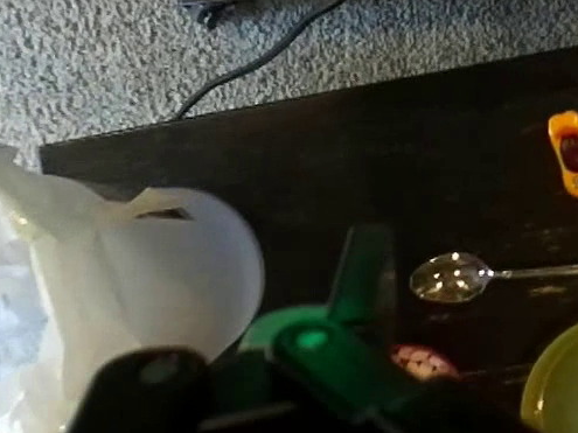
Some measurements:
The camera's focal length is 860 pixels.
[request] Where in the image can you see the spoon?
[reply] (453, 276)
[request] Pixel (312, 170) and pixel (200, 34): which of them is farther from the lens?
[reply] Pixel (200, 34).
